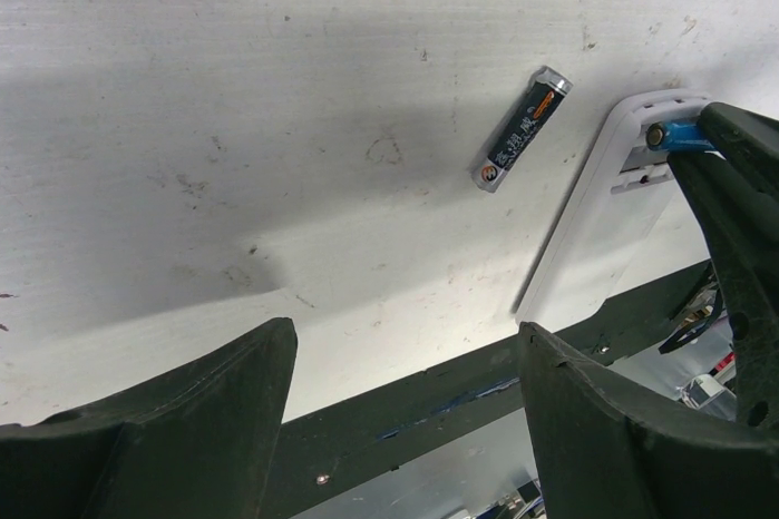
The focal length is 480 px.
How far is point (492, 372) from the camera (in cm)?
31.5
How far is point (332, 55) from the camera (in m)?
0.113
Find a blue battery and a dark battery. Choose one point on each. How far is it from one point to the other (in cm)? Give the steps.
Blue battery: at (675, 136), depth ≈ 17.3 cm
Dark battery: at (551, 86), depth ≈ 14.4 cm
Offset across the image ≈ 5.3 cm
Depth offset = 17.3 - 14.4 = 2.9 cm
Distance = √(offset across the image² + depth offset²) = √(5.3² + 2.9²) = 6.0 cm
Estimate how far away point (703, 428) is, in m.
0.067
